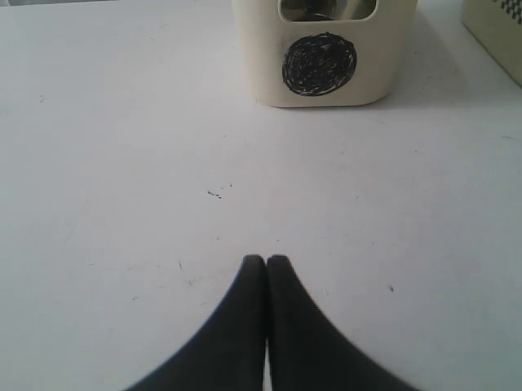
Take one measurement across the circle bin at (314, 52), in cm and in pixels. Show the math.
Actual size ≈ 14.3 cm
Edge pixels: (242, 53), (402, 53)
Apparent size = 402 − 242 = 160 px
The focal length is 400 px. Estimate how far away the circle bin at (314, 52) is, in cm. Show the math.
Depth = focal length × actual size ÷ apparent size = 400 × 14.3 ÷ 160 = 35.8 cm
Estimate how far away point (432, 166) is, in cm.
33.5
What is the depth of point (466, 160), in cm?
33.9
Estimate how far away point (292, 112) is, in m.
0.400
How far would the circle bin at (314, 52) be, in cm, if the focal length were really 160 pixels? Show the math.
Depth = focal length × actual size ÷ apparent size = 160 × 14.3 ÷ 160 = 14.3 cm
